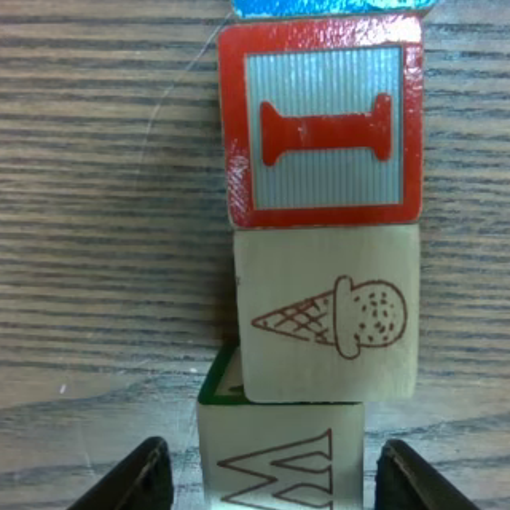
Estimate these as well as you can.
Question: if the fingers only open to 0.56 inches, is the ice-cream block near (327,279) narrow enough for them?
Answer: no

Question: Considering only the image's vertical axis, to reach the red-faced block near (319,75), which way does the ice-cream block near (327,279) need to move?
Answer: up

